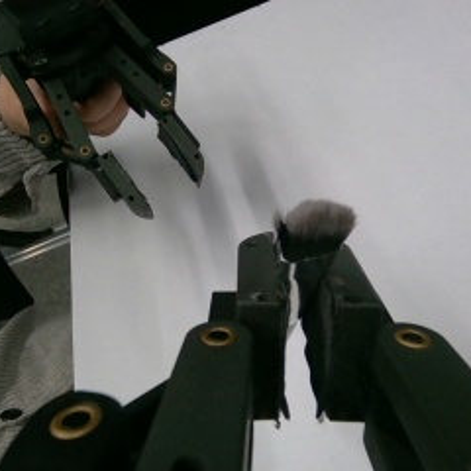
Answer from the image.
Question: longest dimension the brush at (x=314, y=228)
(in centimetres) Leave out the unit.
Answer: 1.7

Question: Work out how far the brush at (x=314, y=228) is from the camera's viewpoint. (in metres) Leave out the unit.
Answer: 0.089

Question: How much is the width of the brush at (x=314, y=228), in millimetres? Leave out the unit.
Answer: 12

